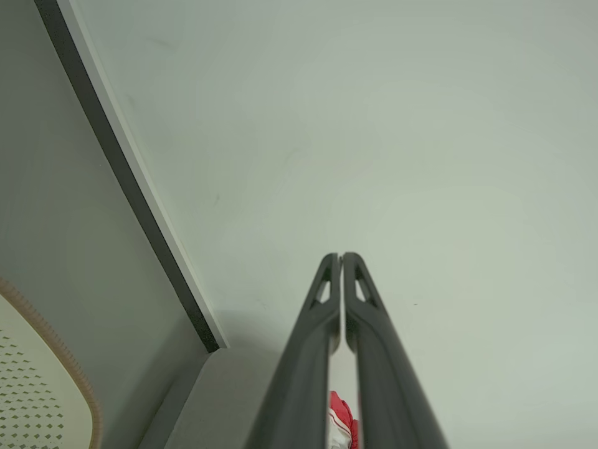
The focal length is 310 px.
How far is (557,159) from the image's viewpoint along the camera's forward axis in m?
0.508

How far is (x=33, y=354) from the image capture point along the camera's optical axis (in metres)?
0.361

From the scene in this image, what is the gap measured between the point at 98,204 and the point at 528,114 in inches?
31.60

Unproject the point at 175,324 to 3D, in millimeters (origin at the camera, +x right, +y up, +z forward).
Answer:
(-313, -254, 796)

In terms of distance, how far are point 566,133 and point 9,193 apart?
0.898m

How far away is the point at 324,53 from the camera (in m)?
0.501

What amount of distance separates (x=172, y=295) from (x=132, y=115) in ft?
1.397

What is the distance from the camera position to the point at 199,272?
77.5 centimetres

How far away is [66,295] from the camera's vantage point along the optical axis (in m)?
0.538

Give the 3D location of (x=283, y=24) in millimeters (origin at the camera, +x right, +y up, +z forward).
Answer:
(-25, 315, 492)

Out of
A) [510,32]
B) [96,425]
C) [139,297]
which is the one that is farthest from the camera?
[139,297]

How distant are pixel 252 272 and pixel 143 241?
25.1 cm

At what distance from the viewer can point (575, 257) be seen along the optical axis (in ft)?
1.933

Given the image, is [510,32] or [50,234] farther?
[50,234]

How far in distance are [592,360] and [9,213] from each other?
1.306 metres

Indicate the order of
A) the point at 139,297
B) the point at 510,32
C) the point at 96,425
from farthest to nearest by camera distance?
the point at 139,297 > the point at 510,32 > the point at 96,425

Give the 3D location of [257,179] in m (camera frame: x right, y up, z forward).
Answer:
(-0.082, 0.089, 0.629)

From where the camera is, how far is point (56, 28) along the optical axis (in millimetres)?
543

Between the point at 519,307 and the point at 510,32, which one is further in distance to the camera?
the point at 519,307

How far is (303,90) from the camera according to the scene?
0.533 metres

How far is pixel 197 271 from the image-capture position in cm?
77.3

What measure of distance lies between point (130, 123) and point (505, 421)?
1344 mm

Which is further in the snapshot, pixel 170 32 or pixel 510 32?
pixel 170 32
